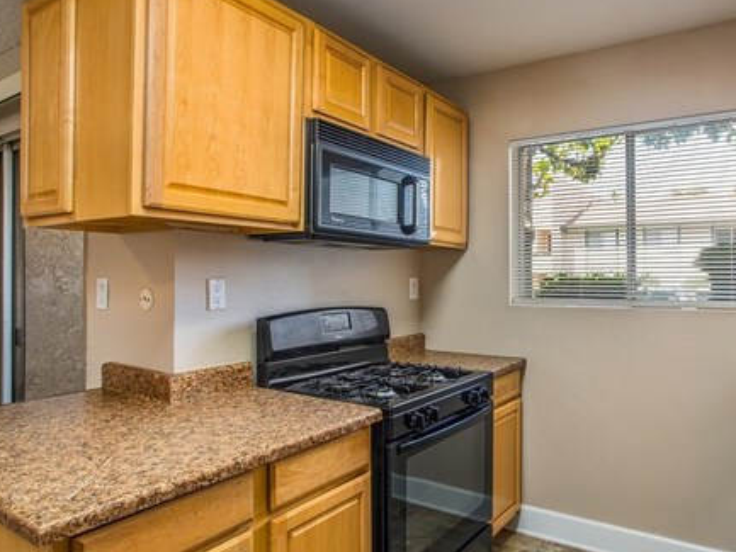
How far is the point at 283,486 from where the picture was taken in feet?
4.75

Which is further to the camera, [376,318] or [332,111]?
[376,318]

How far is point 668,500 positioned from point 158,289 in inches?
91.8

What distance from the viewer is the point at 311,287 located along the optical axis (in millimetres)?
2468

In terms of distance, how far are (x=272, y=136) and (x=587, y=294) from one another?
5.54 ft

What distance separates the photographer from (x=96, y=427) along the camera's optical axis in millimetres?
1569

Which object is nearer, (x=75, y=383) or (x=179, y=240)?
(x=179, y=240)

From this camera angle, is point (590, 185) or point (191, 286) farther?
point (590, 185)

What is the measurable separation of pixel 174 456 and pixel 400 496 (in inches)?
30.9

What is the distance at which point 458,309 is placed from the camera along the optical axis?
2997 millimetres

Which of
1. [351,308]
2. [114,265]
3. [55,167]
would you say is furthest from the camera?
[351,308]

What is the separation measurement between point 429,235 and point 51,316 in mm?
1811

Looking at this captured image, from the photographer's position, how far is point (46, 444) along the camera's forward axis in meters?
1.41

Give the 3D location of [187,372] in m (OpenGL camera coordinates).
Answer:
(-0.62, -0.34, -1.95)

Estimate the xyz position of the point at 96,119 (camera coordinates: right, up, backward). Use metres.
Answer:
(-0.75, 0.43, -1.62)

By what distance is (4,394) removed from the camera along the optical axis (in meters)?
3.20

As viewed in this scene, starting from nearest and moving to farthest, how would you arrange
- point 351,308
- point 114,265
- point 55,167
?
point 55,167, point 114,265, point 351,308

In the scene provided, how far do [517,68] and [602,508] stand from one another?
225 centimetres

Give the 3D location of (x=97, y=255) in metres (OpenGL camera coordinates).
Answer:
(-1.05, 0.08, -2.25)

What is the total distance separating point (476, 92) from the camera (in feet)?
9.69

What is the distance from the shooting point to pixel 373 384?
6.94 feet

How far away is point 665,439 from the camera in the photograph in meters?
2.33

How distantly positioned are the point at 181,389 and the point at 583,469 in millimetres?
1890
